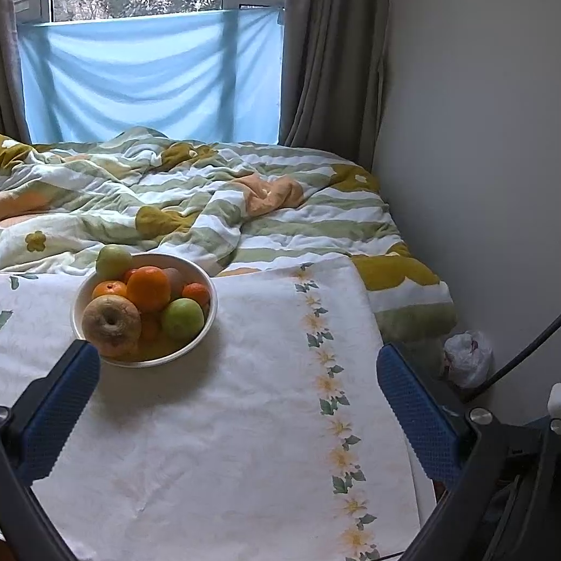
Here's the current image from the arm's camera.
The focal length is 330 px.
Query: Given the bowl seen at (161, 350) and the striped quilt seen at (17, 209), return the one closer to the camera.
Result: bowl
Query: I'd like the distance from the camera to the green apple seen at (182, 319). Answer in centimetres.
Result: 39.0
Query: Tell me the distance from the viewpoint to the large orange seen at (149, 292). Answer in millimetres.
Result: 394
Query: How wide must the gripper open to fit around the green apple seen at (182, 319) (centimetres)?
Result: 5.1
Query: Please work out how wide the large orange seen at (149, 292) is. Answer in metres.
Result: 0.055
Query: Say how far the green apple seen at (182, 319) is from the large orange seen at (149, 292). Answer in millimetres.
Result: 52
